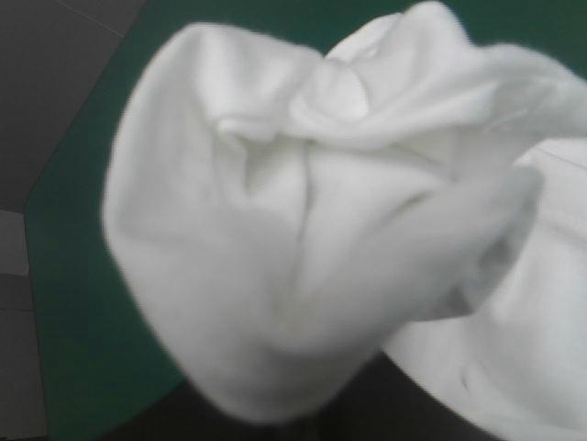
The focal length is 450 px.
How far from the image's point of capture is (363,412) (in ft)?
0.217

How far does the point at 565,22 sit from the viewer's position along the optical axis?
0.188m

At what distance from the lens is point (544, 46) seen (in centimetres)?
19.0

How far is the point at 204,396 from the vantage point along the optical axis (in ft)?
0.234

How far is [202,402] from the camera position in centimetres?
6.9

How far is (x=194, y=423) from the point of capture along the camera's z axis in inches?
2.45

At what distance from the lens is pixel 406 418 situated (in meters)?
0.065
